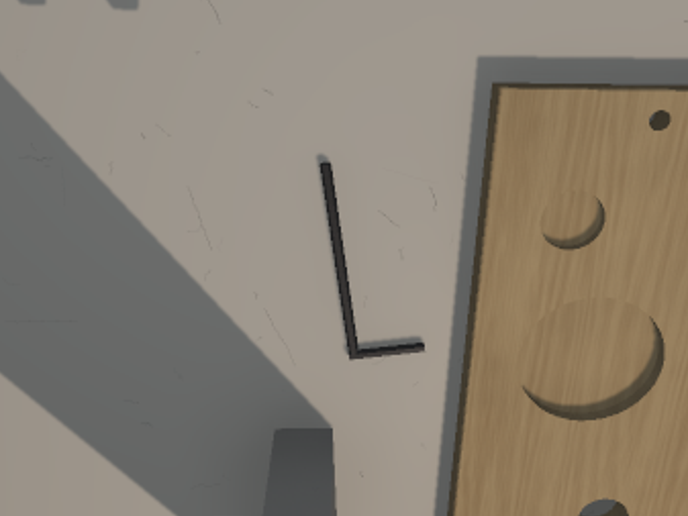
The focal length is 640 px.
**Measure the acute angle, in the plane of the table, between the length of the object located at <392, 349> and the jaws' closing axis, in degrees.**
80

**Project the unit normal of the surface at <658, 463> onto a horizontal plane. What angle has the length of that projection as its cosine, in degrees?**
90

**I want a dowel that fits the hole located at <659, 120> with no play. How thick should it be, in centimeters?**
0.6

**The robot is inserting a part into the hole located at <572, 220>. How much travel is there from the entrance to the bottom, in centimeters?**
0.3

